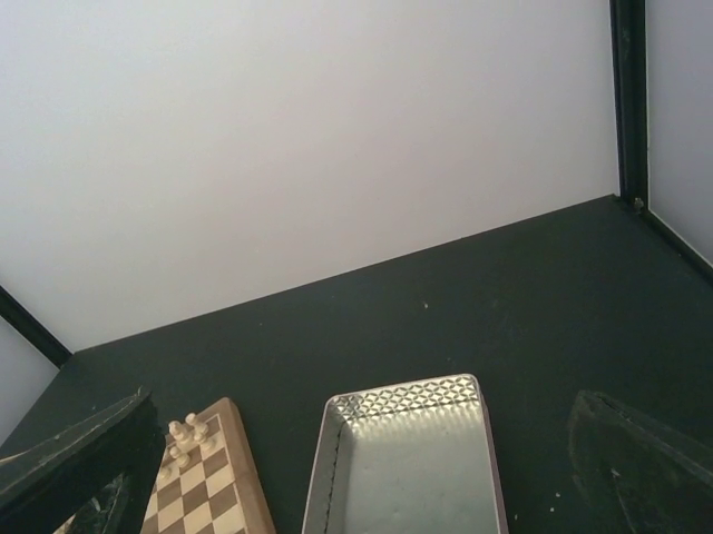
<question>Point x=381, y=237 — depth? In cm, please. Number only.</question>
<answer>77.7</answer>
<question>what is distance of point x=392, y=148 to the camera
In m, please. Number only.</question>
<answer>0.683</answer>
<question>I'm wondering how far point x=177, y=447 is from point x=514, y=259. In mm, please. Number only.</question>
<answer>532</answer>
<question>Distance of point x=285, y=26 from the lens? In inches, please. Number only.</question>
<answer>23.3</answer>
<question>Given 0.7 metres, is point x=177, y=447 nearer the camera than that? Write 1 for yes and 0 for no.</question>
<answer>1</answer>
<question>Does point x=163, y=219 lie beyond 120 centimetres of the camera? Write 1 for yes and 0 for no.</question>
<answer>0</answer>
